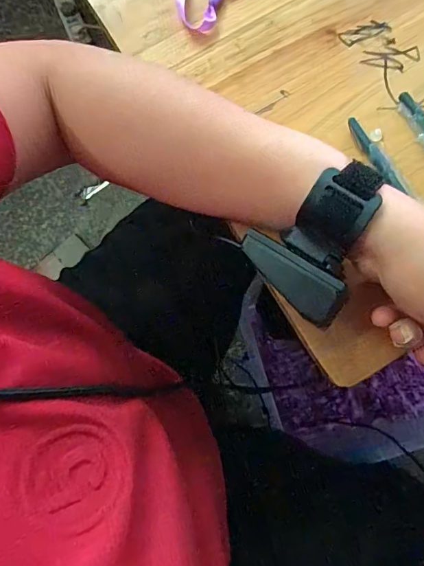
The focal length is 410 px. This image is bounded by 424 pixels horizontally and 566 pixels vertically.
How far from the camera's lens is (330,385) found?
799 millimetres

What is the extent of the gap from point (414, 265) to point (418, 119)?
149mm

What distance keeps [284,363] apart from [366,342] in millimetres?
574

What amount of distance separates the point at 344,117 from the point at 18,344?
0.27 meters

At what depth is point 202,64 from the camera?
12.23 inches

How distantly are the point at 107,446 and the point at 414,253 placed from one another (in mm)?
195

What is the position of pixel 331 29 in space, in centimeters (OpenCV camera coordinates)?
(10.0, -21.1, 30.7)

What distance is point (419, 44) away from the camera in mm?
301

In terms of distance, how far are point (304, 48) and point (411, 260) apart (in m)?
0.21

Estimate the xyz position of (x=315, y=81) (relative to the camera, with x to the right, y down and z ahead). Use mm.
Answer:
(84, -162, 302)

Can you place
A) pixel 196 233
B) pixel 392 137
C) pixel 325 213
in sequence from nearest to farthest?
pixel 325 213 → pixel 392 137 → pixel 196 233

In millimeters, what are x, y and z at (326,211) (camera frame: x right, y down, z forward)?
(62, -40, 209)

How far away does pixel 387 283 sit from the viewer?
0.708ft

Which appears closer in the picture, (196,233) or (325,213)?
(325,213)

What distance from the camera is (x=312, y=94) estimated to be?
0.984 ft

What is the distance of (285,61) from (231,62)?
0.04 m

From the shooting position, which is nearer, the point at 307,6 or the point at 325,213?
the point at 325,213

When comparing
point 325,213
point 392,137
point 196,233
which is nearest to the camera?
point 325,213

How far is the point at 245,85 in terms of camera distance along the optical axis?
1.002 ft

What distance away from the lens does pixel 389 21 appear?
0.30 metres

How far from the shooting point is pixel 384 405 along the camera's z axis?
773 millimetres

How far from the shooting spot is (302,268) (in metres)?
0.23
